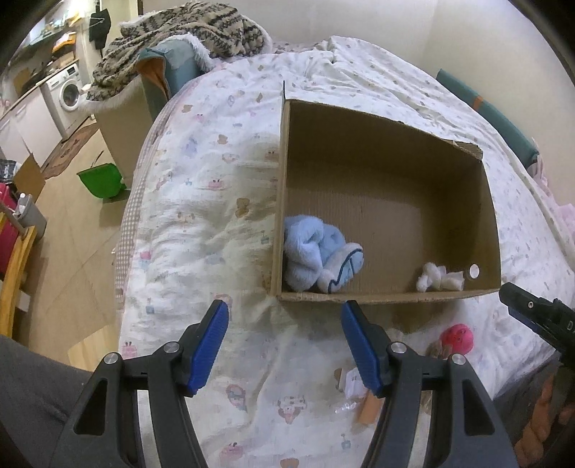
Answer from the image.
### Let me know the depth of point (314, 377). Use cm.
About 19.4 cm.

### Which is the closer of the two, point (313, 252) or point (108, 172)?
Point (313, 252).

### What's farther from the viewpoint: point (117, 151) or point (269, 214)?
Point (117, 151).

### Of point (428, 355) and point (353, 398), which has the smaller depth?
Point (353, 398).

